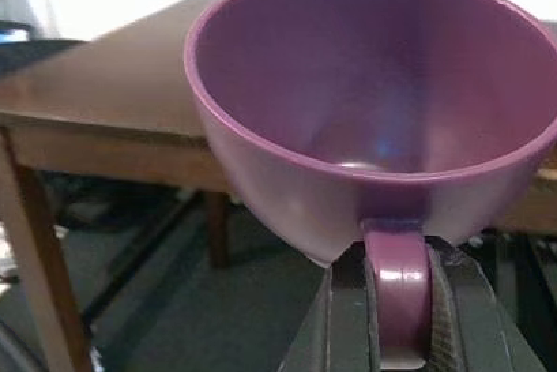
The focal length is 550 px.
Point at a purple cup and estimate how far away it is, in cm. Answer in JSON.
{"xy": [383, 106], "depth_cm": 17.8}
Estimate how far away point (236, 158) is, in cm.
11.5
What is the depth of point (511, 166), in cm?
10.7
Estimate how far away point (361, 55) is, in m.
0.170
